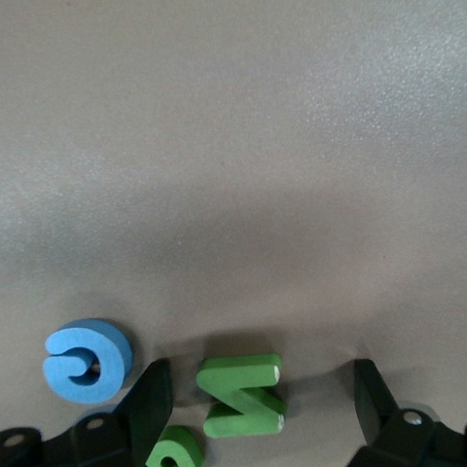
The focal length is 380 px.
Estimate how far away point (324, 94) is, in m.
0.129
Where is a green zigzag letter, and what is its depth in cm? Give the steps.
Position in the image: (251, 413)
Edges: (238, 357), (244, 435)
Span in pixels = √((244 - 238)² + (435 - 357)²) = 78 px
Physical span ≈ 3.2 cm
Distance = focal length × physical span / span in pixels = 380 × 3.2 / 78 = 15.6 cm
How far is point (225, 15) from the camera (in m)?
0.125
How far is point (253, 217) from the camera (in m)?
0.137
